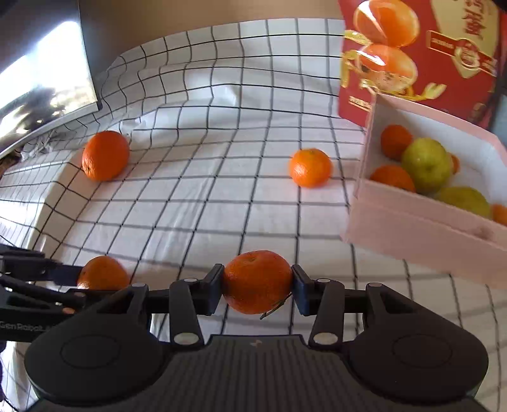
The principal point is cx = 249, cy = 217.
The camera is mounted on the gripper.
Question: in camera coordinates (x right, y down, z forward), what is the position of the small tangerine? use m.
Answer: (0.053, -0.043, 0.218)

